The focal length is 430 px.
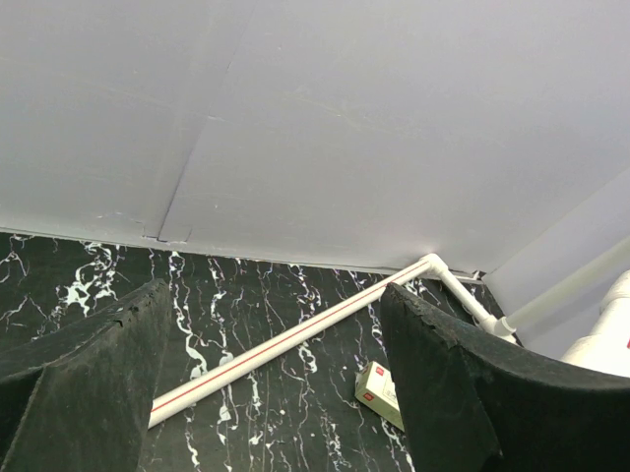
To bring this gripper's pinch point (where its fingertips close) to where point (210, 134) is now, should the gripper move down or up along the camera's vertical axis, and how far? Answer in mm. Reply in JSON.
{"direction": "up", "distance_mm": 147}

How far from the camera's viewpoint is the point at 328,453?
1.783 ft

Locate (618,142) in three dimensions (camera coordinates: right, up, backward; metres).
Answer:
(0.537, 0.167, -0.794)

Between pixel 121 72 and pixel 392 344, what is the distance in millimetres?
432

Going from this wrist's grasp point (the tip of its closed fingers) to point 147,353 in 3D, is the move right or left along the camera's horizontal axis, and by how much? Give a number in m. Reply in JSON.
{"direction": "left", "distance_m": 0.034}

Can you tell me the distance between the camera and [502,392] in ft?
0.235

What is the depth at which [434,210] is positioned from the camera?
0.793 metres

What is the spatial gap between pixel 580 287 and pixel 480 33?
0.581 metres

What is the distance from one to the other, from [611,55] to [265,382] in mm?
668

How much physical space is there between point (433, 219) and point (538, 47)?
1.068 feet

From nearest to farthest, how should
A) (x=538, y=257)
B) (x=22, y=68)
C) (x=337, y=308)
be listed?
1. (x=22, y=68)
2. (x=337, y=308)
3. (x=538, y=257)

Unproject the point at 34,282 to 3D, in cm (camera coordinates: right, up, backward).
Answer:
(-34.9, -5.8, -49.9)

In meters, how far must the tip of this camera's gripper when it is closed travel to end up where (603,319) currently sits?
0.242

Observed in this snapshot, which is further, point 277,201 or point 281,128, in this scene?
point 277,201

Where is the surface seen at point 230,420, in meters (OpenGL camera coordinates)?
(-0.104, -0.226, -0.510)

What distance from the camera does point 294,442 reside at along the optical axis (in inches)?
20.93

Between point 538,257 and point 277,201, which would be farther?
point 538,257

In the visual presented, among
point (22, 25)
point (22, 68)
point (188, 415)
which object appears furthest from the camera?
point (188, 415)

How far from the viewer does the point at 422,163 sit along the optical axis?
27.05 inches

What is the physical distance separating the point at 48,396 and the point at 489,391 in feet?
0.246

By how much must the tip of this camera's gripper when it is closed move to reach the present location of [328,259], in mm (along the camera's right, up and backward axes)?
(37, -24, -646)

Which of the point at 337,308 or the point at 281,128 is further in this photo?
the point at 337,308

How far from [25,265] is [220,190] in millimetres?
271

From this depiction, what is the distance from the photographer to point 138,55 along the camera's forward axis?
0.429 m

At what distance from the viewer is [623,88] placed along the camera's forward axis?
0.693 m

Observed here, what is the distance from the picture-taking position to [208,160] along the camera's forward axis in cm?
55.5

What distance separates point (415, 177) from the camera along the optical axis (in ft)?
2.321
